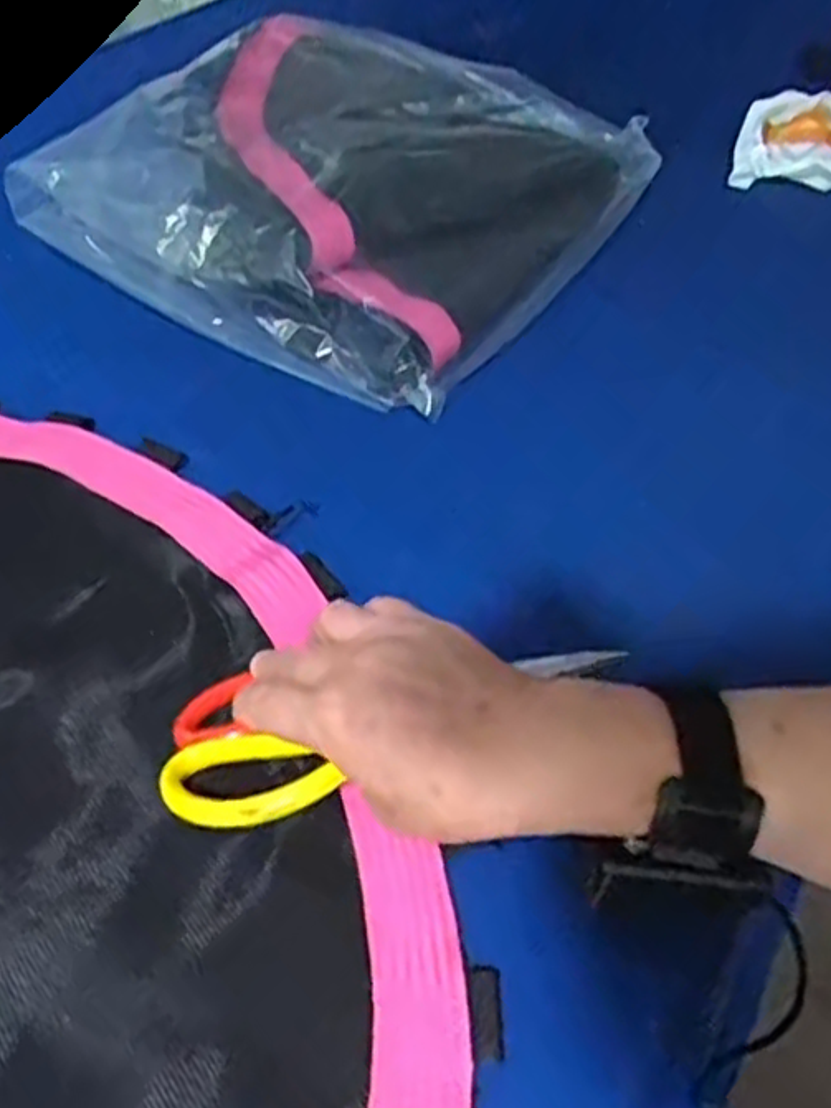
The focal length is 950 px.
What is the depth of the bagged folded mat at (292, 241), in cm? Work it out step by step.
Edges: (6, 192), (659, 159)
Actual size ≈ 53.8 cm
Apparent size = √((659 − 6)² + (192 − 159)²) = 654 px
Depth = focal length × actual size ÷ apparent size = 950 × 53.8 ÷ 654 = 78.1 cm
